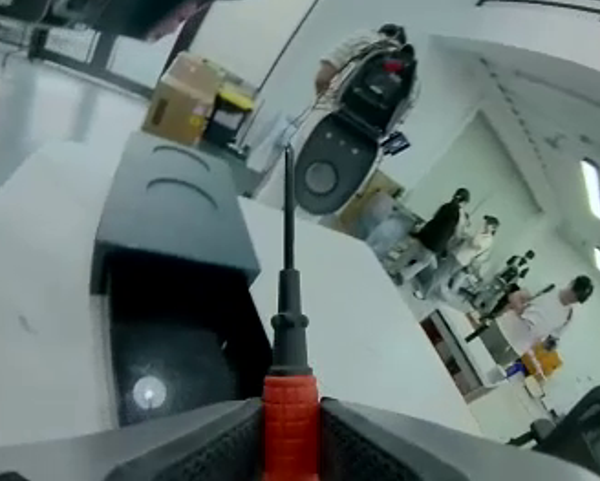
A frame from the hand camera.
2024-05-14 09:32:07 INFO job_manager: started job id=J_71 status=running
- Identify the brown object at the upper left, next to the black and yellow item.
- It is a cardboard box.
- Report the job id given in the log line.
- J_71
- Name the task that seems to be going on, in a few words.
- Handling a screwdriver with a gripper
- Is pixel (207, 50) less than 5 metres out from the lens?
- yes
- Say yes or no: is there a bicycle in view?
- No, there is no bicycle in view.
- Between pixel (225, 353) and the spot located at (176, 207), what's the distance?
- 0.17 metres
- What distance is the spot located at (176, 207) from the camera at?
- 0.28 metres
